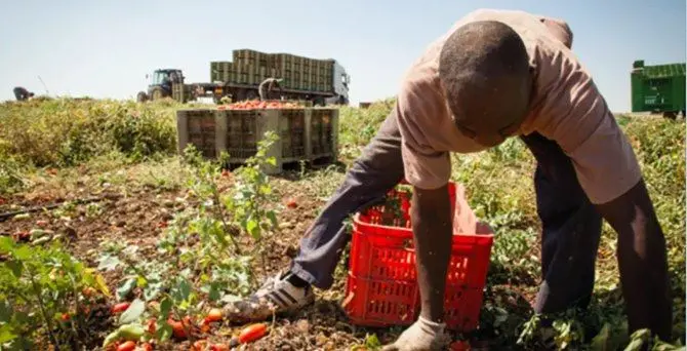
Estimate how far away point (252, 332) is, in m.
2.34
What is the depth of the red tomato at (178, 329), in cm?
242.8
